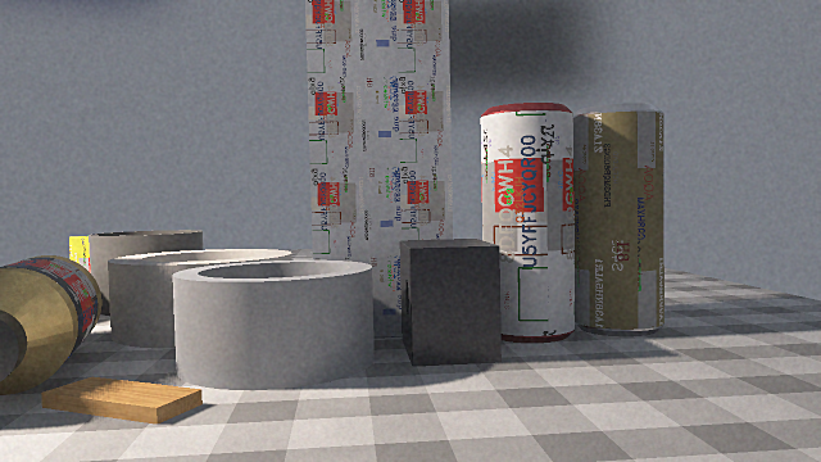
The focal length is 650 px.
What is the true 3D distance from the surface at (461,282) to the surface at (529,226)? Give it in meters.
0.062 m.
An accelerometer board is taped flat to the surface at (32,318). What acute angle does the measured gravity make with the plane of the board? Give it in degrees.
23°.
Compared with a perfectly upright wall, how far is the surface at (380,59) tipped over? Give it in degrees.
0°.
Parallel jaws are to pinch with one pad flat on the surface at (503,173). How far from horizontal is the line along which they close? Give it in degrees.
0°.
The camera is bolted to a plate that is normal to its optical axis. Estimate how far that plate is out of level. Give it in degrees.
87°.
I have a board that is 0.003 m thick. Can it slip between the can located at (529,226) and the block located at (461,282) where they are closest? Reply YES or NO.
YES.
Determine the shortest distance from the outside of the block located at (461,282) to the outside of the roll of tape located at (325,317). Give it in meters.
0.018 m.
